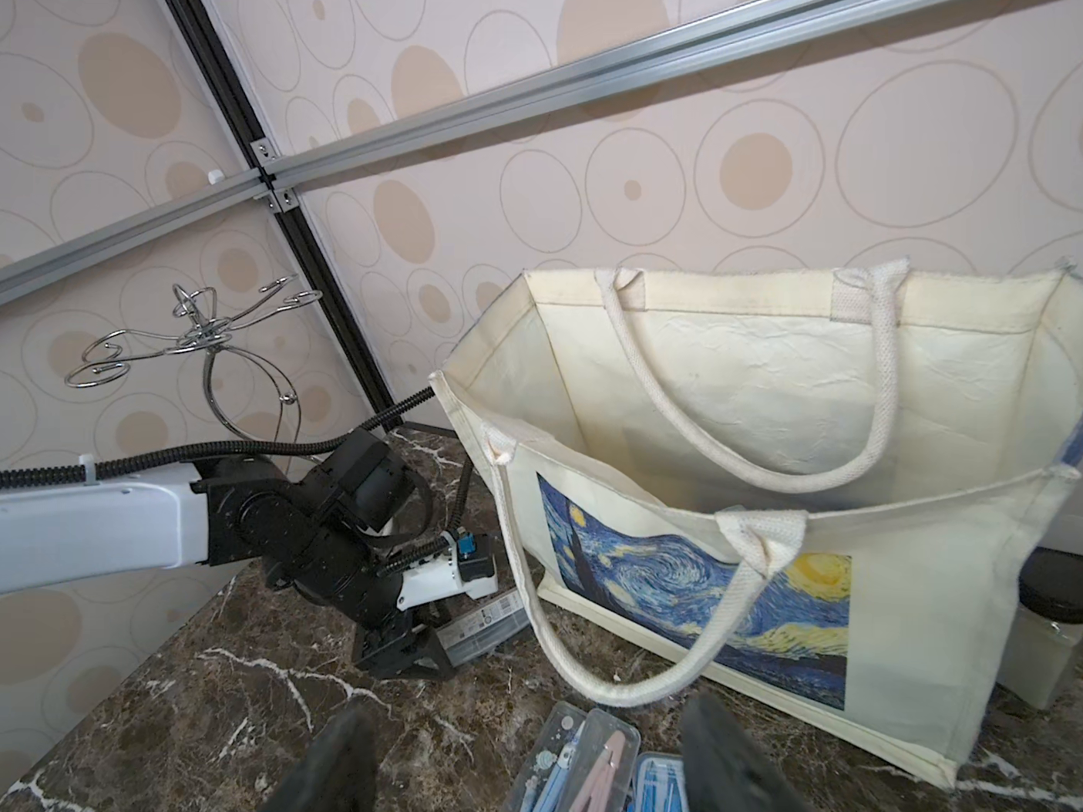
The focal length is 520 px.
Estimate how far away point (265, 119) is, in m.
0.713
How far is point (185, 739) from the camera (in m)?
0.554
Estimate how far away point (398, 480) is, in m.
0.442
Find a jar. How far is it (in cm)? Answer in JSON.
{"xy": [1061, 590], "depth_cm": 32.6}
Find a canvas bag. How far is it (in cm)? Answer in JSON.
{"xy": [778, 461], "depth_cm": 41.6}
